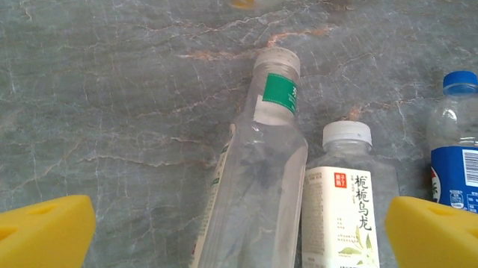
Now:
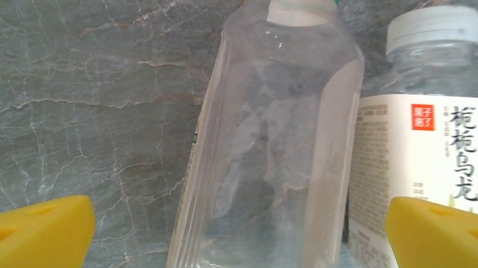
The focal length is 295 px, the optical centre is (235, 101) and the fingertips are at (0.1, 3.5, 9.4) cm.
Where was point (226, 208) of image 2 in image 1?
[227, 241]
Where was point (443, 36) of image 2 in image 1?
[350, 137]
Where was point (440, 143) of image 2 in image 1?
[350, 195]
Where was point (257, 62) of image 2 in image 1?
[248, 144]
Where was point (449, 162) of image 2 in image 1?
[355, 206]
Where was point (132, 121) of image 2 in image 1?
[162, 176]
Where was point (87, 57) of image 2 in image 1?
[138, 131]
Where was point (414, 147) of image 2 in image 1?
[336, 197]
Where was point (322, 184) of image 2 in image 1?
[284, 224]
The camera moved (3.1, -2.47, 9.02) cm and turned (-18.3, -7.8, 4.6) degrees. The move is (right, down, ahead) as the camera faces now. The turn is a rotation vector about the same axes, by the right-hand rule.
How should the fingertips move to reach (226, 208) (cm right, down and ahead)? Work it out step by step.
Match in image 1: (227, 241)
Lens distortion: small
Without the rotation = (227, 241) rotated by (18.3, 7.8, -4.6) degrees = (273, 137)
Parallax in y = 137 - 208 = -71 px
Pixels from centre = 137 - 101 = 36 px
Depth = (focal length · move down - pixels from centre · move ahead) / parallax = (295 · (-2.47) - 36 · 9.02) / (-71) = (-728.65 - 324.72) / (-71) = -1053.37 / (-71) = 14.8 cm
Right of the camera = (x - centre x) · depth / focal length = (226 - 235) · 14.8 / 295 = -0.5 cm
Down from the camera = (y - centre y) · depth / focal length = (208 - 101) · 14.8 / 295 = 5.4 cm
From the fingertips = (right, down, depth) - fingertips = (-0.5, 5.4, 14.8) - (0.1, 3.5, 9.4) = (-0.6, 1.9, 5.4) cm
If I closed now, would that point be between the fingertips? no
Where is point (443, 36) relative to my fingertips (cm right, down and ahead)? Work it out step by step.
Match in image 1: (350, 137)
Lens distortion: small
Without the rotation = (350, 137) rotated by (18.3, 7.8, -4.6) degrees = (401, 29)
Parallax in x = 401 - 443 = -42 px
Pixels from centre = 401 - 235 = 166 px
Depth = (focal length · move right - pixels from centre · move ahead) / parallax = (295 · 3.1 - 166 · 9.02) / (-42) = (914.5 - 1497.32) / (-42) = -582.82 / (-42) = 13.9 cm
Right of the camera = (x - centre x) · depth / focal length = (443 - 235) · 13.9 / 295 = 9.8 cm
Down from the camera = (y - centre y) · depth / focal length = (36 - 101) · 13.9 / 295 = -3.1 cm
From the fingertips = (right, down, depth) - fingertips = (9.8, -3.1, 13.9) - (0.1, 3.5, 9.4) = (9.7, -6.6, 4.5) cm
If I closed now, would that point be between the fingertips? no
